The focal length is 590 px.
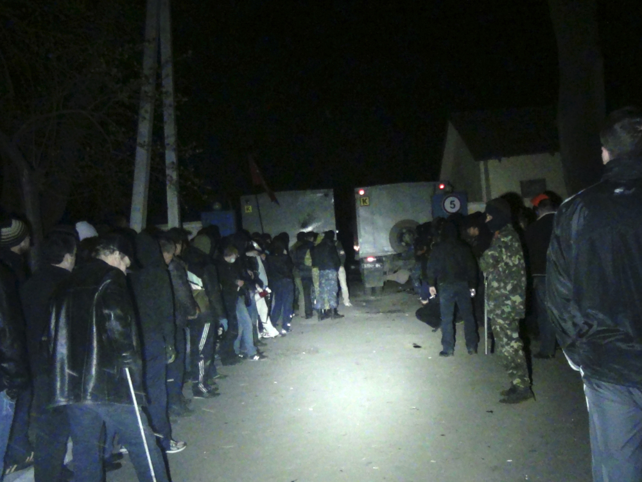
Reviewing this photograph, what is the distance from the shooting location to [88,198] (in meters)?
13.6

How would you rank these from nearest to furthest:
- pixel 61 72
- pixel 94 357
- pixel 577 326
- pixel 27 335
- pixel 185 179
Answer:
pixel 577 326 → pixel 94 357 → pixel 27 335 → pixel 61 72 → pixel 185 179

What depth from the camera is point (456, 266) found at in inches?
341

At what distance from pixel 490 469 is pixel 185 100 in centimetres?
771

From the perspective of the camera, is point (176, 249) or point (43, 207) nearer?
point (176, 249)

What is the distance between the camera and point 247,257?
10594mm

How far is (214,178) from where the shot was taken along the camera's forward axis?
3581 cm

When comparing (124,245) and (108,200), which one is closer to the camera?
(124,245)

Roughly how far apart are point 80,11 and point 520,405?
27.0 ft

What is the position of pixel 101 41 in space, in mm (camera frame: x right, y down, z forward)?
(-3404, -3086, 9195)

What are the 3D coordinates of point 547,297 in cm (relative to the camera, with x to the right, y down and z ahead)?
(119, 29, 312)

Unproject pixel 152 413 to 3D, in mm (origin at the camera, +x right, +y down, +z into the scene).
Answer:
(-1558, 1594, 5492)

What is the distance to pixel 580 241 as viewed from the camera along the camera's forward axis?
9.58 feet

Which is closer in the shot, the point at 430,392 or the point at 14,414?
the point at 14,414

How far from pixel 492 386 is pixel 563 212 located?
15.2 feet

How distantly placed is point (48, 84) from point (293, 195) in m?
8.87

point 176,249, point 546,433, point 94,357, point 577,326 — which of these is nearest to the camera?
point 577,326

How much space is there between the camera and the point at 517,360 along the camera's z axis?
21.1 feet

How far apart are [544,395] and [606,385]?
4088 millimetres

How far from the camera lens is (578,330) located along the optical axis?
2967mm

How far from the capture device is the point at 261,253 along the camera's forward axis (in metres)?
11.7

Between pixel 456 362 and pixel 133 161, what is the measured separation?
6942 millimetres

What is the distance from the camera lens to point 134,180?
357 inches
